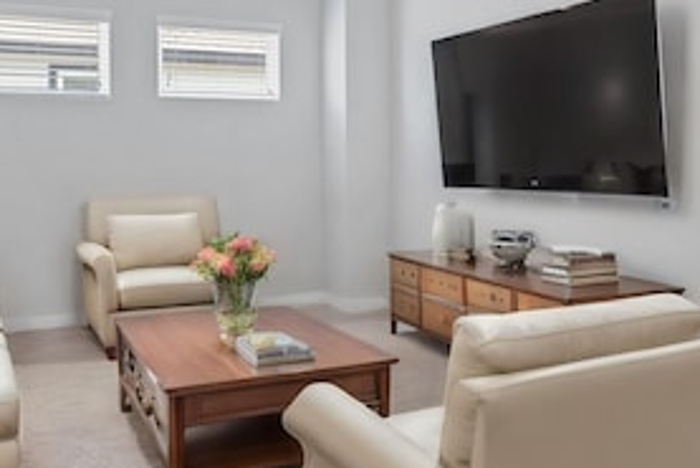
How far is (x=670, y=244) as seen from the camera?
12.3 feet

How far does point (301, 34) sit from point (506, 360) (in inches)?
200

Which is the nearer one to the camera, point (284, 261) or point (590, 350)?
point (590, 350)

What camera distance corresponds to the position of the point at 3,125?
537cm

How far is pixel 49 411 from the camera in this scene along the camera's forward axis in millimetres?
3831

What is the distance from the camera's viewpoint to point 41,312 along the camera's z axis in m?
5.57

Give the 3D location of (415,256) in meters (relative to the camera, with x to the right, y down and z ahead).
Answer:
(0.41, 0.13, 5.01)

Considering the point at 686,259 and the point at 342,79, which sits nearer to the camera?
the point at 686,259

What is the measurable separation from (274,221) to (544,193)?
2.41m

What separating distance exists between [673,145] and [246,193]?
11.1ft

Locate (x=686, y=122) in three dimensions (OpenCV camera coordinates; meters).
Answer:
(1.55, -0.52, 3.62)

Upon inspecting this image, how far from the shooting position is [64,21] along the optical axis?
549cm

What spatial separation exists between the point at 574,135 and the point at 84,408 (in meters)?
2.76

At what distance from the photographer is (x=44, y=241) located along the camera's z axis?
18.2 feet

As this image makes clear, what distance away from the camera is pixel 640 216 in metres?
3.91

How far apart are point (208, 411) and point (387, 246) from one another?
342cm

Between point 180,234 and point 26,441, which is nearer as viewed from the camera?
point 26,441

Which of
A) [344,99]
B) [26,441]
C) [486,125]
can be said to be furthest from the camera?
[344,99]

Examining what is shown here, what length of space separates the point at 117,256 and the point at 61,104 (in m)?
1.20

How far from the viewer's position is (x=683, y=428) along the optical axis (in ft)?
5.44

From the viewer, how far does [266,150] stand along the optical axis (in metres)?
6.18

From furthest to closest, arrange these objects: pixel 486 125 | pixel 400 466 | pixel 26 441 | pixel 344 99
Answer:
pixel 344 99 > pixel 486 125 > pixel 26 441 > pixel 400 466

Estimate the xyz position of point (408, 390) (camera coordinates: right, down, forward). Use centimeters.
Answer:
(30, 77, 412)
